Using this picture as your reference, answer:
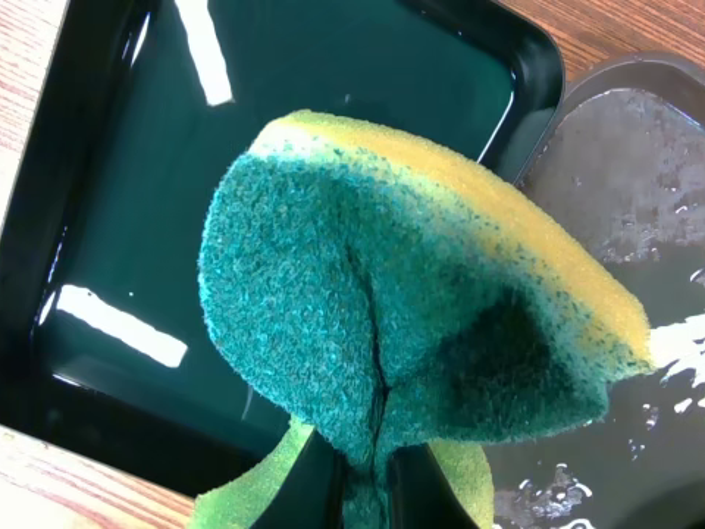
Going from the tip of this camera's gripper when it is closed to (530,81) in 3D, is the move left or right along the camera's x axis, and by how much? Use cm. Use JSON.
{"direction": "right", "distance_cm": 8.0}

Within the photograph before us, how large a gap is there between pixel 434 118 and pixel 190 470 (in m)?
0.23

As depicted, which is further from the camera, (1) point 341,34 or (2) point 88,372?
(2) point 88,372

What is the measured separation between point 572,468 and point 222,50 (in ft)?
1.00

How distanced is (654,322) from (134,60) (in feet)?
0.98

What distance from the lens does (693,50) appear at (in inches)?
8.65

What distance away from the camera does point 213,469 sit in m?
0.27

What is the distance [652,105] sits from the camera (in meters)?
0.23

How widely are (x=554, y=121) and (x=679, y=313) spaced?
13.8 cm

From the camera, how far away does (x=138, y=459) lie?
0.850ft

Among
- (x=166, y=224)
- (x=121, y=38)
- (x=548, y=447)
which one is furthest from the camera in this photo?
(x=548, y=447)

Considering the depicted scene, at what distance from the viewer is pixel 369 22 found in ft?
0.71

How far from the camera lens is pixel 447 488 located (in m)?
0.06

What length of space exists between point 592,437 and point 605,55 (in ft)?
0.70

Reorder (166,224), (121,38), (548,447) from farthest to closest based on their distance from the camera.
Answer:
1. (548,447)
2. (166,224)
3. (121,38)

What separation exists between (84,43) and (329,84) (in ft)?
0.34

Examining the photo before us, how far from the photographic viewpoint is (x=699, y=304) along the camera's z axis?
0.832 feet

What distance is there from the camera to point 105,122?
0.23 meters

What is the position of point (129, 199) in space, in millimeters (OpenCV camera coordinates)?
(-112, -33, 244)

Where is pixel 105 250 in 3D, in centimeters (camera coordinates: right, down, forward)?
(-12.9, -0.7, 25.2)

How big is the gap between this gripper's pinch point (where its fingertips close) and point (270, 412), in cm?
19.6

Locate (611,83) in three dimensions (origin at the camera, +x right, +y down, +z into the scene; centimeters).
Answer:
(12.4, -8.7, 22.2)

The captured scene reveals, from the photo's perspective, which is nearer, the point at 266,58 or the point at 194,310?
the point at 266,58

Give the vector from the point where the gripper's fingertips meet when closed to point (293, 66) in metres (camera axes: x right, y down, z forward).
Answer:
(-0.030, -0.127, 0.129)

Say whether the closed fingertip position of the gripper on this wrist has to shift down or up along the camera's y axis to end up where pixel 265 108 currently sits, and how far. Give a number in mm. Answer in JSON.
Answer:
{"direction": "up", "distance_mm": 109}

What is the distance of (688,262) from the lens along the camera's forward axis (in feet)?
0.81
